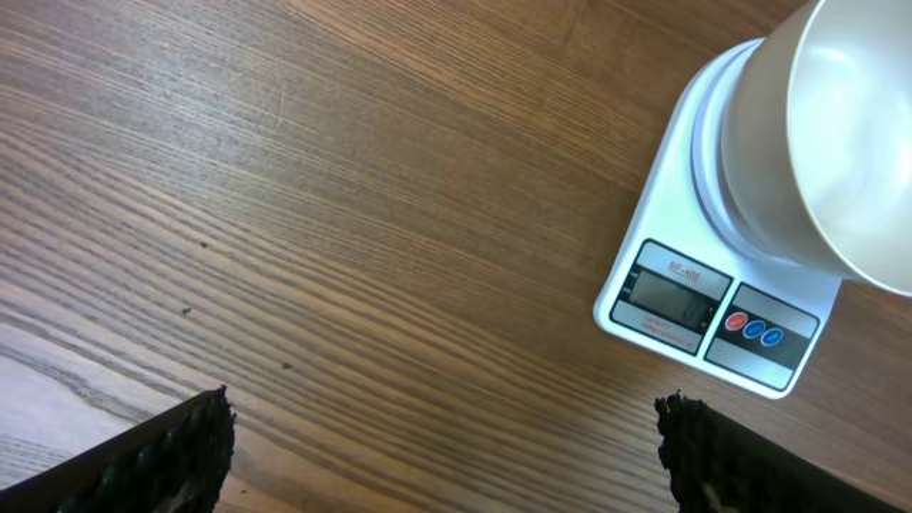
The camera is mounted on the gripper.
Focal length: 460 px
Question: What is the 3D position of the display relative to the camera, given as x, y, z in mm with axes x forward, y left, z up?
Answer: (284, -125, -24)

